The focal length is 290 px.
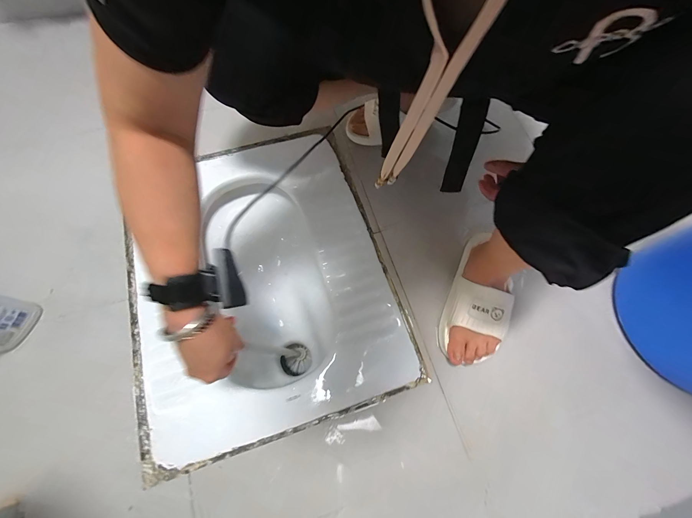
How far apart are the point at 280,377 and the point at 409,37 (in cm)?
62.0

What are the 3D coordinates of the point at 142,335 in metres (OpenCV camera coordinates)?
(-0.339, 0.128, 0.488)

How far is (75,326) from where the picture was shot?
0.475 metres

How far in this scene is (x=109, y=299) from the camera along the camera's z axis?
498 millimetres

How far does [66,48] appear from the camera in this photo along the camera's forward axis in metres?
0.759

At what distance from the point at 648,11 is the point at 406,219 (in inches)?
17.10

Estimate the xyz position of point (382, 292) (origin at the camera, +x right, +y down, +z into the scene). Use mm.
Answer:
(67, 61, 533)

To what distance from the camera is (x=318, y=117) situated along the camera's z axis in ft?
2.028

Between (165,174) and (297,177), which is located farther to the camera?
(297,177)

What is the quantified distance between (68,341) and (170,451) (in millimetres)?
244

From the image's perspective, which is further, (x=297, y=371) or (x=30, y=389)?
(x=297, y=371)

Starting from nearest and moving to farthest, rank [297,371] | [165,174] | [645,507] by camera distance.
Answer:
1. [165,174]
2. [645,507]
3. [297,371]

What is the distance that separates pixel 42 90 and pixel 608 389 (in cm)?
137.6

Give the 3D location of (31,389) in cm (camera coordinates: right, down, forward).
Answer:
(-46.6, 19.3, 43.2)

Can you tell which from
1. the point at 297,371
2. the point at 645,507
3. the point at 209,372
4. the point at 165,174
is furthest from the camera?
the point at 297,371

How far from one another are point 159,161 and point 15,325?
0.436 meters

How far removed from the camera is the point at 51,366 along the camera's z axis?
45.3 centimetres

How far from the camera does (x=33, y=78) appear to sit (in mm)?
715

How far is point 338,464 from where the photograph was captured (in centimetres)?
45.1

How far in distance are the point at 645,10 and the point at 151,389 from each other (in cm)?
63.9

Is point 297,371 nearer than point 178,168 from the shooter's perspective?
No

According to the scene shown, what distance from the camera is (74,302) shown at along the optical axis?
485 millimetres

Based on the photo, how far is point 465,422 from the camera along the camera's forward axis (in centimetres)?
46.8
